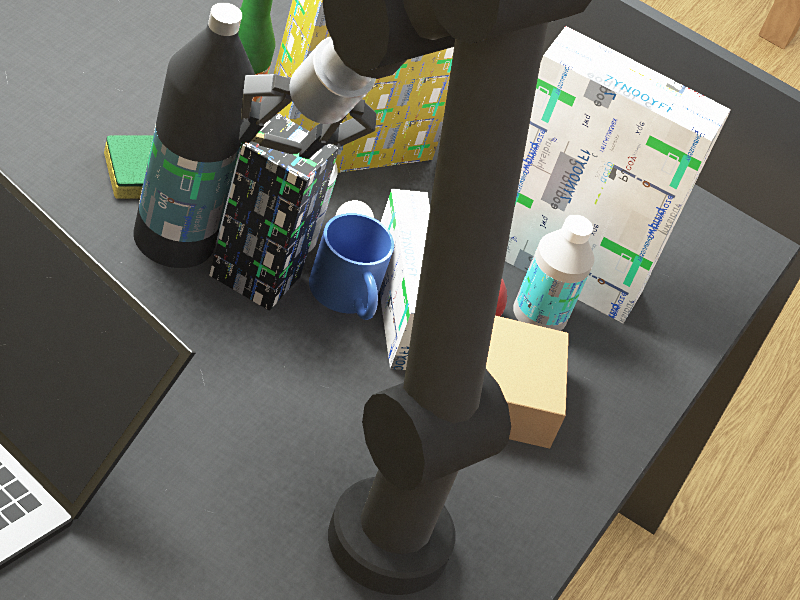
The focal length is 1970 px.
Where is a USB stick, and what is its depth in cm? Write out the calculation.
Position in the image: (278, 143)
Endpoints: (255, 137), (301, 149)
Apparent size = sqrt((301 - 255)**2 + (149 - 137)**2) = 48 px
Real size ~ 4.5 cm
Distance from the camera = focal length * real size / apparent size = 1970 * 4.5 / 48 = 184.7 cm
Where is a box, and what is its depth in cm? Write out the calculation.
Position in the image: (271, 215)
Endpoints: (227, 205), (313, 231)
Apparent size = sqrt((313 - 227)**2 + (231 - 205)**2) = 90 px
Real size ~ 9.6 cm
Distance from the camera = focal length * real size / apparent size = 1970 * 9.6 / 90 = 210.1 cm
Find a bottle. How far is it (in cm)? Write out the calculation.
Position in the image: (556, 275)
Endpoints: (532, 260), (584, 283)
Apparent size = sqrt((584 - 532)**2 + (283 - 260)**2) = 57 px
Real size ~ 6.0 cm
Distance from the camera = focal length * real size / apparent size = 1970 * 6.0 / 57 = 207.4 cm
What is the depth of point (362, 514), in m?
1.857
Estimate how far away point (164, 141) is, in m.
1.964
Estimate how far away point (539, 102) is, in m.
2.048
